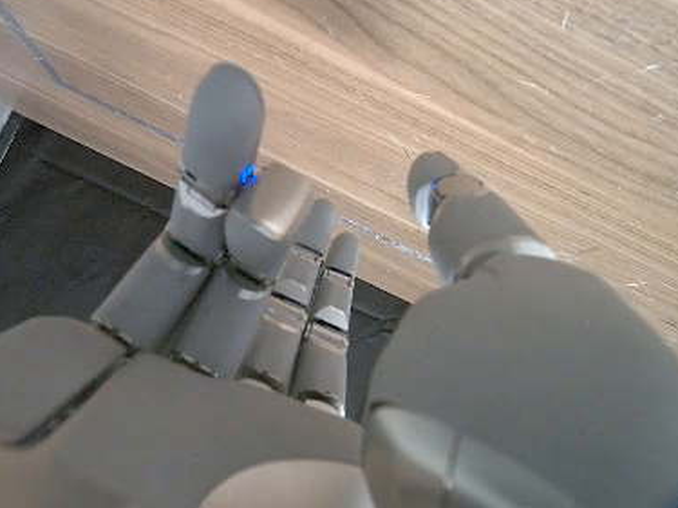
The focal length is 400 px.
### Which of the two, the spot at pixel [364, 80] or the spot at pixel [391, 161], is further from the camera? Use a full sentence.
Between the spot at pixel [364, 80] and the spot at pixel [391, 161], the object deeper in the scene is the spot at pixel [391, 161].

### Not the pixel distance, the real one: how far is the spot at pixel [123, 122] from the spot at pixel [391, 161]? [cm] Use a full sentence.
As the crow flies, the spot at pixel [123, 122] to the spot at pixel [391, 161] is 34.9 cm.

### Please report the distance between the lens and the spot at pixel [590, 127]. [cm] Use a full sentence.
Relative to the camera, the spot at pixel [590, 127] sits at a depth of 22.3 cm.

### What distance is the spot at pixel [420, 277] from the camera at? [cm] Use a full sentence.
Relative to the camera, the spot at pixel [420, 277] sits at a depth of 58.5 cm.

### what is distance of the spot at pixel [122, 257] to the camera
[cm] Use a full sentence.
The spot at pixel [122, 257] lies at roughly 65.9 cm from the camera.

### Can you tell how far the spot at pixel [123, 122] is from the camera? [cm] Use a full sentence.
By my estimate, the spot at pixel [123, 122] is 47.8 cm from the camera.

